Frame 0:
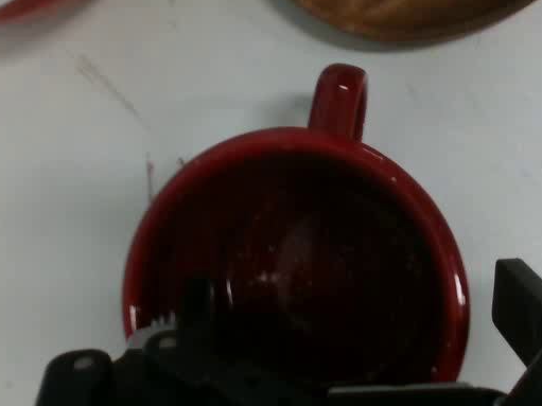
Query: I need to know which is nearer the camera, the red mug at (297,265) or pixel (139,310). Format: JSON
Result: {"result": "pixel (139,310)"}
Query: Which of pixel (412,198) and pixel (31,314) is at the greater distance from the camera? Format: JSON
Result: {"result": "pixel (31,314)"}
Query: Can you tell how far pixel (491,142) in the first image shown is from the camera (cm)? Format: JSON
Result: {"result_cm": 25.5}
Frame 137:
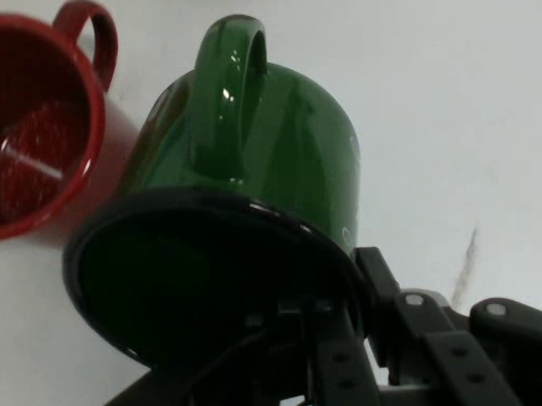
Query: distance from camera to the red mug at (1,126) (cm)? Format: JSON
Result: {"result_cm": 33.7}
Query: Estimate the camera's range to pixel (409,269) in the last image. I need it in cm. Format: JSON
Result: {"result_cm": 33.2}
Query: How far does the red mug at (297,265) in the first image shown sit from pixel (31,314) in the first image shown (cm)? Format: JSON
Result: {"result_cm": 12.4}
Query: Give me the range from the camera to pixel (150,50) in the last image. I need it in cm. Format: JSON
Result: {"result_cm": 36.0}
